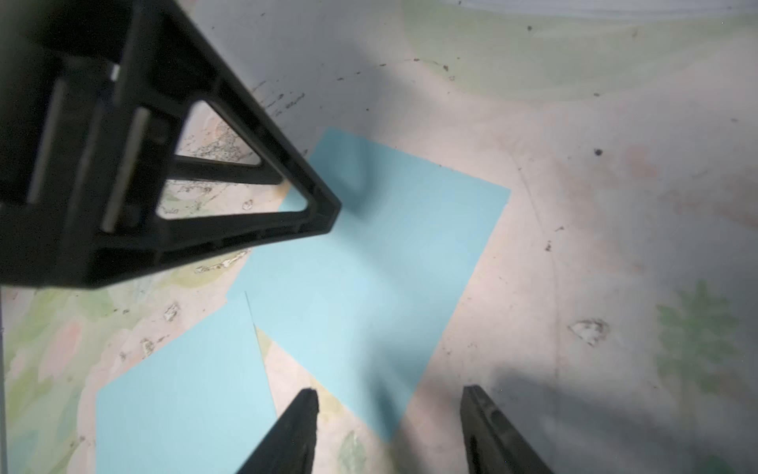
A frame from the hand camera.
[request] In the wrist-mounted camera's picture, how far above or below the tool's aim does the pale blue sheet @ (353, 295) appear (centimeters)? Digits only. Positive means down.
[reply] -0.6
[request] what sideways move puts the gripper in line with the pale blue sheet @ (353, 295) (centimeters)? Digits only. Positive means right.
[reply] -1.6
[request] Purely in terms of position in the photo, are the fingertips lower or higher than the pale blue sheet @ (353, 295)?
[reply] lower
